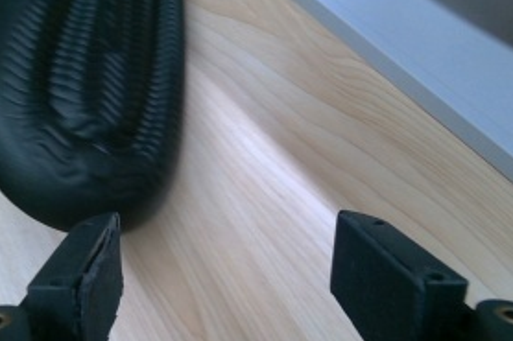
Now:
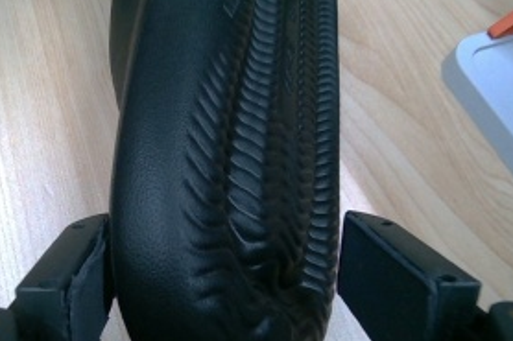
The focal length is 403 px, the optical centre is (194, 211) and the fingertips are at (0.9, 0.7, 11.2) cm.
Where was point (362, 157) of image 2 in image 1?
[227, 73]
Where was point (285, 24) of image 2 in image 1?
out of view
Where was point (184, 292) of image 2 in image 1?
[13, 140]
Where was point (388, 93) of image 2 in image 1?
[242, 18]
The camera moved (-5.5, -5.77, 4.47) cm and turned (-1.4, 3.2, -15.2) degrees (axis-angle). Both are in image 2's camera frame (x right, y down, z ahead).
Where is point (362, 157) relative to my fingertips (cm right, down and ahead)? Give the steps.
Same point in image 1: (227, 73)
Lens distortion: small
Corrected for the turn = (227, 73) rotated by (1.4, -3.2, 15.2) degrees = (241, 73)
Parallax in x = 241 - 362 = -121 px
Pixels from centre = 241 - 194 = 47 px
Depth = (focal length · move right - pixels from centre · move ahead) / parallax = (403 · (-5.5) - 47 · 4.47) / (-121) = (-2216.5 - 210.09) / (-121) = -2426.59 / (-121) = 20.1 cm
Right of the camera = (x - centre x) · depth / focal length = (362 - 194) · 20.1 / 403 = 8.4 cm
Down from the camera = (y - centre y) · depth / focal length = (157 - 211) · 20.1 / 403 = -2.7 cm
Offset = (right, down, depth) - fingertips = (8.4, -2.7, 20.1) - (0.9, 0.7, 11.2) = (7.5, -3.4, 8.9) cm
Would closing now pinch that exact spot? no
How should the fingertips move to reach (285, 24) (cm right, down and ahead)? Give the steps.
Same point in image 1: out of view, so can't triangulate
Depth ≈ 12.9 cm
Right of the camera = (x - centre x) · depth / focal length = (285 - 194) · 12.9 / 403 = 2.9 cm
Down from the camera = (y - centre y) · depth / focal length = (24 - 211) · 12.9 / 403 = -6.0 cm
Offset = (right, down, depth) - fingertips = (2.9, -6.0, 12.9) - (0.9, 0.7, 11.2) = (2.0, -6.7, 1.7) cm
Would closing now pinch that exact spot? no
